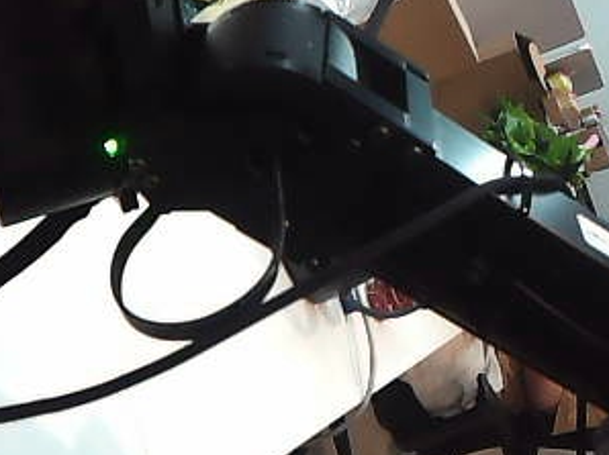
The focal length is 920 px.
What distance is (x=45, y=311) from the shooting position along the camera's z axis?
56.0 centimetres

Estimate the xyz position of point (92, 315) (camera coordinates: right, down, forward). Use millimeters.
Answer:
(-139, 58, 606)

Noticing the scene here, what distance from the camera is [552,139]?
5.158ft

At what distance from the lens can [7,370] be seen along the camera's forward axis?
1.677ft

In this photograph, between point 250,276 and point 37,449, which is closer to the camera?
point 37,449

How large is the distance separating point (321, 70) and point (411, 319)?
3.482 feet

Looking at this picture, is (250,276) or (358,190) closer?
(358,190)

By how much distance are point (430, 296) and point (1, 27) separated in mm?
149

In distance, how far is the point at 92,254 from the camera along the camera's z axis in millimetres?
629

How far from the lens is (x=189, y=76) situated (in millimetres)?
266

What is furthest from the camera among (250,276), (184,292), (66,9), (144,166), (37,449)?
(250,276)

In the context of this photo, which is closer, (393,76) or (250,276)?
(393,76)

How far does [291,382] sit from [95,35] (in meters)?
0.64

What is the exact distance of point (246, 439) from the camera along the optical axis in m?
0.74

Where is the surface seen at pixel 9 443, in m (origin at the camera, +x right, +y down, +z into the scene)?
(-0.158, 0.116, 0.493)

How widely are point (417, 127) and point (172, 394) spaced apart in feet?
1.43

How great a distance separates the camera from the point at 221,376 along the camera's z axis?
2.432 feet

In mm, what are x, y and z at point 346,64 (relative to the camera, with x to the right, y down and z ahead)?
(12, -48, 271)

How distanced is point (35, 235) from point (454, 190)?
0.430 ft

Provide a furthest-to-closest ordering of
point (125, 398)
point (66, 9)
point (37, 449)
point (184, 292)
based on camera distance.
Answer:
1. point (184, 292)
2. point (125, 398)
3. point (37, 449)
4. point (66, 9)

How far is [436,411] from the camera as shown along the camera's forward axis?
2.51 m

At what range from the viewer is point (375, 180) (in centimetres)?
26.8

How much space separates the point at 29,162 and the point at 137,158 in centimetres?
3.1
